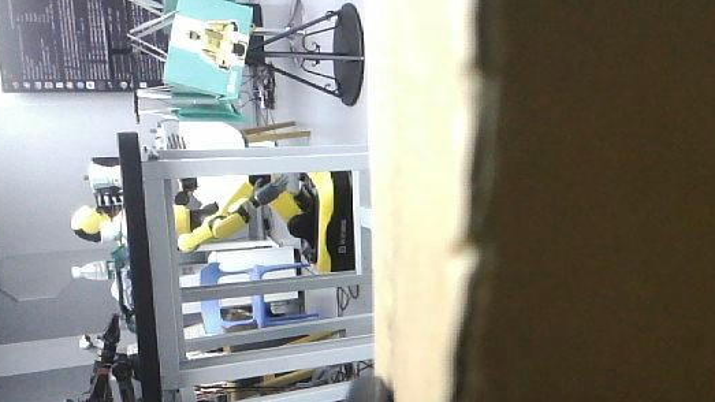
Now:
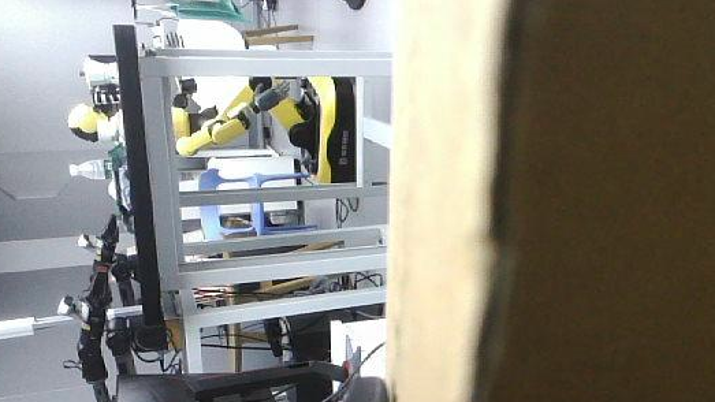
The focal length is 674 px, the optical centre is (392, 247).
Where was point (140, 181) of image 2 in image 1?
[141, 279]
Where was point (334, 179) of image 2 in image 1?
[334, 268]
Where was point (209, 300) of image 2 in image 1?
[211, 396]
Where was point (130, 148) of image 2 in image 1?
[132, 247]
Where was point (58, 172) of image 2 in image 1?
[60, 274]
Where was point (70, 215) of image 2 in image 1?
[71, 316]
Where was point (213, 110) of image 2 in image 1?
[214, 205]
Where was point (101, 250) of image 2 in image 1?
[102, 351]
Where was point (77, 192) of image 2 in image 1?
[79, 293]
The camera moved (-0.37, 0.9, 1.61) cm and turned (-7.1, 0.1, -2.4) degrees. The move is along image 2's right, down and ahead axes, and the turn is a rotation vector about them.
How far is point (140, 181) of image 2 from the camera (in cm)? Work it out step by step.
Same point in image 1: (141, 279)
Lens distortion: small
Corrected for the turn = (141, 279) rotated by (7.1, -0.1, 2.4) degrees = (140, 185)
Shift in y = 185 - 181 = 4 px, too small to triangulate
Depth by eye ≈ 165.5 cm
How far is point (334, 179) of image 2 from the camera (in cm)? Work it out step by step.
Same point in image 1: (334, 268)
Lens distortion: small
Corrected for the turn = (334, 268) rotated by (7.1, -0.1, 2.4) degrees = (334, 182)
Shift in y = 182 - 179 = 3 px, too small to triangulate
Depth by eye ≈ 344.1 cm
